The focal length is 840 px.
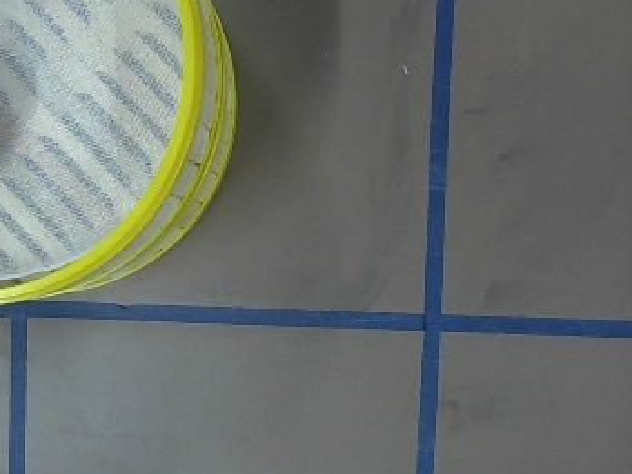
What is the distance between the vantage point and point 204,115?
38.0 cm

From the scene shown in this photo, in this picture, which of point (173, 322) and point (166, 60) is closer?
point (166, 60)

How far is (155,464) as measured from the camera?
490mm

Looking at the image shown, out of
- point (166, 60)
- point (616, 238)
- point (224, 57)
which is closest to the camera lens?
point (166, 60)

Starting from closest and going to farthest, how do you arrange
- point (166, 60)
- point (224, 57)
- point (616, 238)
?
1. point (166, 60)
2. point (224, 57)
3. point (616, 238)

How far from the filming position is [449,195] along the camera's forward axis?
48.5 cm

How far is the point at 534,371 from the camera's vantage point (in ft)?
1.585

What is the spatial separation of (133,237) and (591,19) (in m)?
0.285

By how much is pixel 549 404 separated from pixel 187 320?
21.4 centimetres

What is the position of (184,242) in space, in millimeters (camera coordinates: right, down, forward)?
(-77, 3, 489)

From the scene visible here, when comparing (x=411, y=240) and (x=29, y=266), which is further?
(x=411, y=240)

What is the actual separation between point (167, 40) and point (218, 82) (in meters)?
0.030

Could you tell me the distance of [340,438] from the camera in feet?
1.595

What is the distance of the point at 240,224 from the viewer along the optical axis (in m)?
0.488

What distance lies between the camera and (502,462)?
0.483m

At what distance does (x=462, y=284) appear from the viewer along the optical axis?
484 mm

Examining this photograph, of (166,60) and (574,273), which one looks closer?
(166,60)

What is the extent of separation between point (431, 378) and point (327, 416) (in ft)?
0.210

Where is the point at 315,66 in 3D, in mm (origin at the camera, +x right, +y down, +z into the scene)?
(-1, -97, 487)

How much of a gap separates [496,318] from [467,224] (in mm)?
57

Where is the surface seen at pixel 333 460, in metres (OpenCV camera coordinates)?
(0.010, 0.131, 0.486)

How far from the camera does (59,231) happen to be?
40.3cm

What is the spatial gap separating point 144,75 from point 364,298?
178mm
